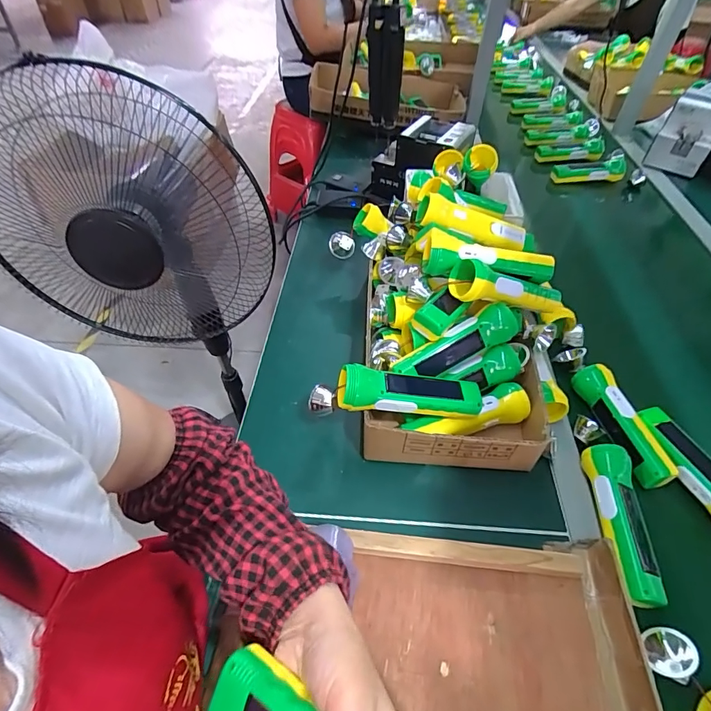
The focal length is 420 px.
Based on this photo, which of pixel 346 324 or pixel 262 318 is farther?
pixel 262 318

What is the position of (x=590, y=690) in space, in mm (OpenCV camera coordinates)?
(204, 292, 366)

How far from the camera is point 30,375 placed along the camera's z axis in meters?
0.217

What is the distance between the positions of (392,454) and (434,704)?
23.4cm

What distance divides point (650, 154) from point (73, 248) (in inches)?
49.99

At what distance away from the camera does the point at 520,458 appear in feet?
1.615

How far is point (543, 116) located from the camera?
1291 mm

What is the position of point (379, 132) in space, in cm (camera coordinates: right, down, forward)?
(6.2, -58.2, 109.5)

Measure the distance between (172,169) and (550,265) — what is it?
0.562 m

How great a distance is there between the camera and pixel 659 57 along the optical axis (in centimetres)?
99.2

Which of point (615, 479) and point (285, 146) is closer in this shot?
point (615, 479)

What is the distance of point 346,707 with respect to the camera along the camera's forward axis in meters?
0.207

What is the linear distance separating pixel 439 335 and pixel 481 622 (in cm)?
30.9

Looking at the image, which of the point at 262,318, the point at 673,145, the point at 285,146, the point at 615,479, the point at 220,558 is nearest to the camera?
the point at 220,558

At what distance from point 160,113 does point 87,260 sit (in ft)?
0.749

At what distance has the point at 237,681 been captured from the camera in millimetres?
240

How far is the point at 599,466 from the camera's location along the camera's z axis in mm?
494

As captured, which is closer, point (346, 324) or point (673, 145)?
point (346, 324)

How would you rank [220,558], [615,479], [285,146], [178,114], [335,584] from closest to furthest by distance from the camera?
[335,584]
[220,558]
[615,479]
[178,114]
[285,146]

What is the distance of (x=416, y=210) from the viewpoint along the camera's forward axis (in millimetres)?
677

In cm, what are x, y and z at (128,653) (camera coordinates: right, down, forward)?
(-11.9, 15.6, 22.1)

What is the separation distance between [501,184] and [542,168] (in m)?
0.406

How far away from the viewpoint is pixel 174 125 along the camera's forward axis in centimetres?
58.1
